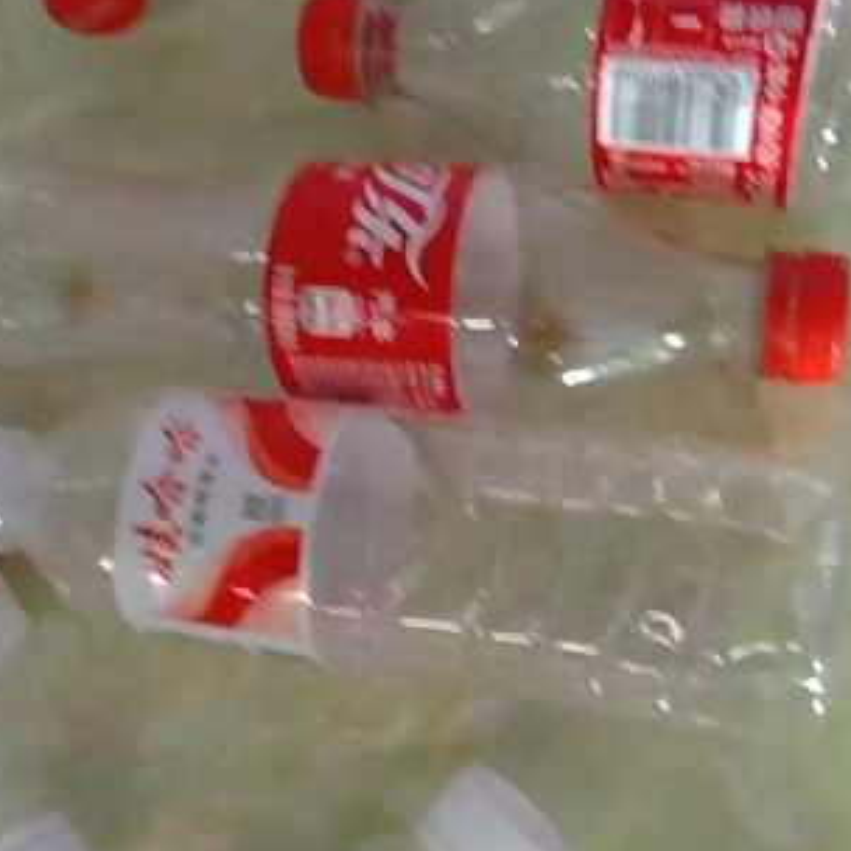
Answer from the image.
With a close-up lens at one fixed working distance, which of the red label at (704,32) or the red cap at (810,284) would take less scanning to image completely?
the red cap
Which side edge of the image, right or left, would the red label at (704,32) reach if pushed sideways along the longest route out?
left
